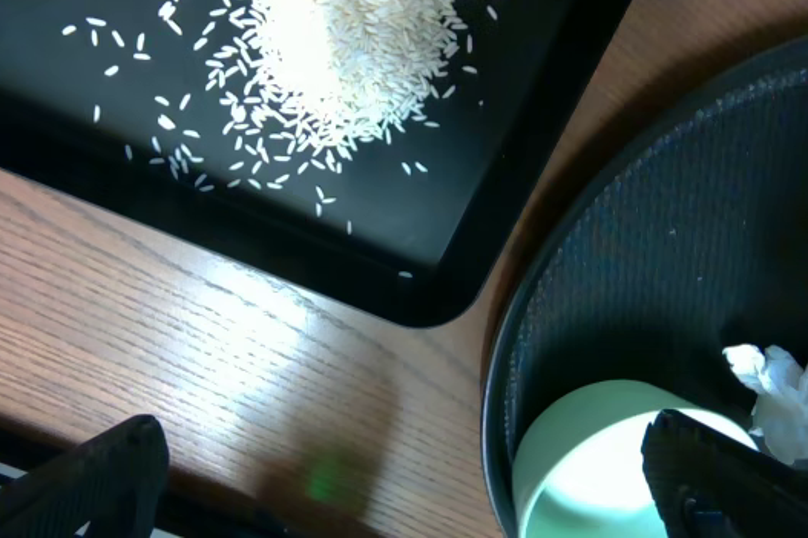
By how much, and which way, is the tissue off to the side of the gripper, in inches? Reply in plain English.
That's 7.7 inches to the right.

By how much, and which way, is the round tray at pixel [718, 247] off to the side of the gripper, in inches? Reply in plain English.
That's 6.1 inches to the right.

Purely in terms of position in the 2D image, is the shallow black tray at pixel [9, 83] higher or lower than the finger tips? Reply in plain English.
The shallow black tray at pixel [9, 83] is higher in the 2D image.

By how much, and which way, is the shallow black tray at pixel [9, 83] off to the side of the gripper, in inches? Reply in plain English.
That's 6.4 inches to the left.

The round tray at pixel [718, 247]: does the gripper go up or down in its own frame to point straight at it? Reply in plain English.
You'd move down.

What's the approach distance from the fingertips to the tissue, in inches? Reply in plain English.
The tissue is 4.4 inches ahead.

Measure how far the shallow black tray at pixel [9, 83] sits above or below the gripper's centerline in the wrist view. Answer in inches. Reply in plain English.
You need 1.9 inches up.

